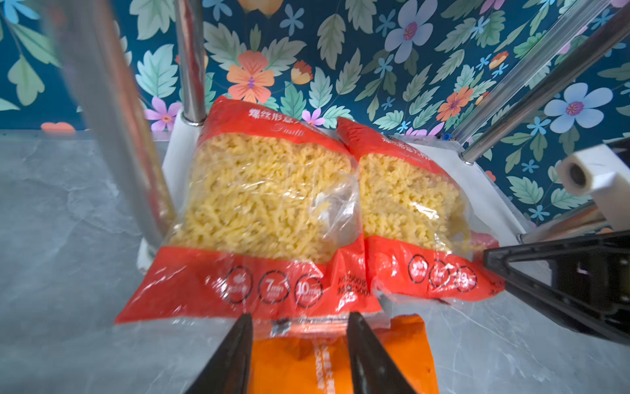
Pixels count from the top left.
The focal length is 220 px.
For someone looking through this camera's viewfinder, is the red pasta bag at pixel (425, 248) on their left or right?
right
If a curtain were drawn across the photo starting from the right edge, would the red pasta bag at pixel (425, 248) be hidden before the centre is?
yes
